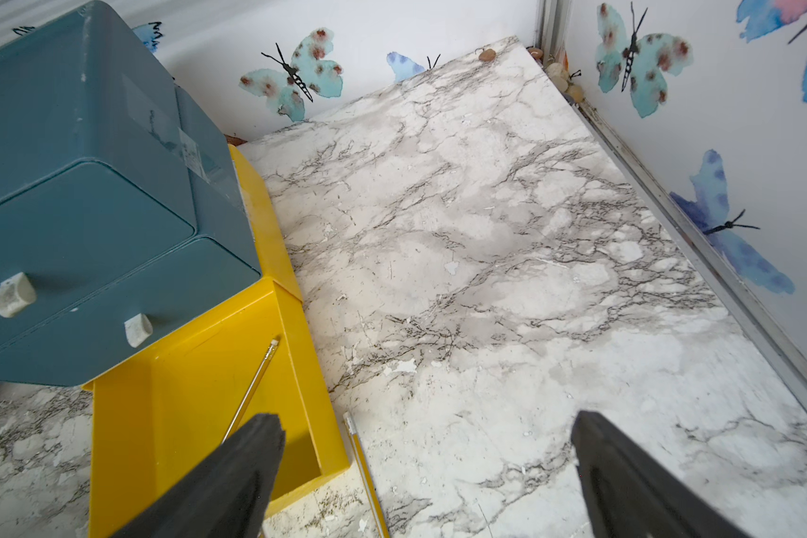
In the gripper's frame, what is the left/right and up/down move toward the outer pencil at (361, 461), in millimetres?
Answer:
Go 50mm left and 188mm down.
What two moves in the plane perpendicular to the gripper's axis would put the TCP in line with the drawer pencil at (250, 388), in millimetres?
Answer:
Move the gripper 170mm left and 169mm down.
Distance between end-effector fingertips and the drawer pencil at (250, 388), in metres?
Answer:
roughly 0.292m
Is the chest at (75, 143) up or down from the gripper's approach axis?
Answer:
Go up.
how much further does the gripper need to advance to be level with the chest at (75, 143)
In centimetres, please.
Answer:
Around 10.9cm forward.
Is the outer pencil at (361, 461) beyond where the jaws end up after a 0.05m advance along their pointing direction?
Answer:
Yep.
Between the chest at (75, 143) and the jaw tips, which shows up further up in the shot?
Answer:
The chest at (75, 143) is further up in the shot.
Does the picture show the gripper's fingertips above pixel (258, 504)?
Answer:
Yep.
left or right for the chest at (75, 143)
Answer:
Left, that's it.
